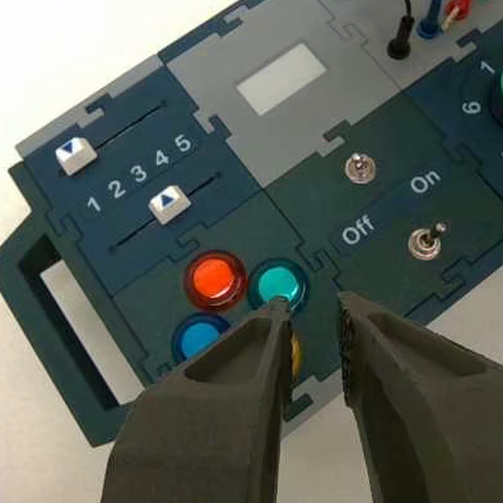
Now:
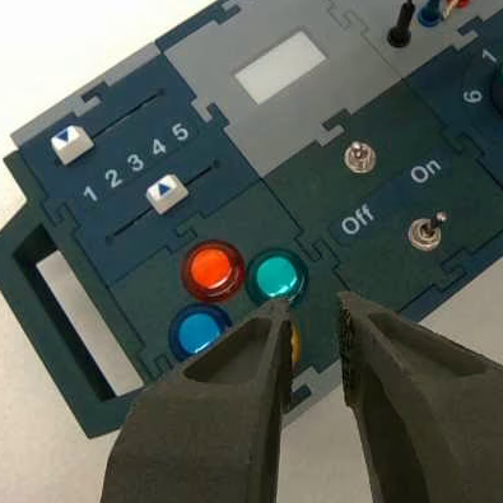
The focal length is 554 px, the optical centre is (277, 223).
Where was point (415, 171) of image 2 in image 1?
[415, 181]
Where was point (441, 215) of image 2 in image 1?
[440, 226]
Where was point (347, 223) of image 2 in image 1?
[347, 233]
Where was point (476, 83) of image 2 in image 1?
[475, 94]
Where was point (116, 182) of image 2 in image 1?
[119, 193]
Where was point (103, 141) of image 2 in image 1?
[107, 153]
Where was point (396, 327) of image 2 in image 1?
on the gripper
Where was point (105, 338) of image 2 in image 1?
[108, 347]
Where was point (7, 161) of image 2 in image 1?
[11, 171]
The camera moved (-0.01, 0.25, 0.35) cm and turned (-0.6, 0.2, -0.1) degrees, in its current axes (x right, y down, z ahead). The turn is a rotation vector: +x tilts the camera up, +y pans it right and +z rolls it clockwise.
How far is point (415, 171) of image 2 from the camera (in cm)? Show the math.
Match in image 1: (415, 181)
Lens distortion: small
Corrected for the turn = (415, 181) rotated by (0.6, -0.2, 0.1) degrees = (413, 175)
Disparity in y = 175 - 171 = 4 px, too small to triangulate
Estimated depth: about 30.5 cm
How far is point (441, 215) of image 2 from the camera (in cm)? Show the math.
Match in image 1: (440, 226)
Lens distortion: small
Corrected for the turn = (440, 226) rotated by (0.6, -0.2, 0.1) degrees = (438, 220)
Disparity in y = 220 - 215 = 5 px, too small to triangulate
Estimated depth: about 29.4 cm
